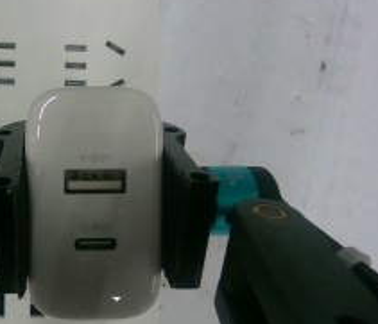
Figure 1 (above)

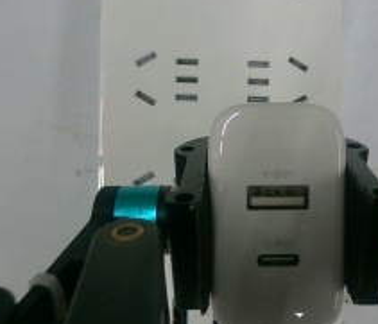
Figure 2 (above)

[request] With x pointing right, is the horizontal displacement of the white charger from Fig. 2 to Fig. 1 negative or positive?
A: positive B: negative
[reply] B: negative
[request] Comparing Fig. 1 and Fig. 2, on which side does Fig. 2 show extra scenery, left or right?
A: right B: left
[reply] B: left
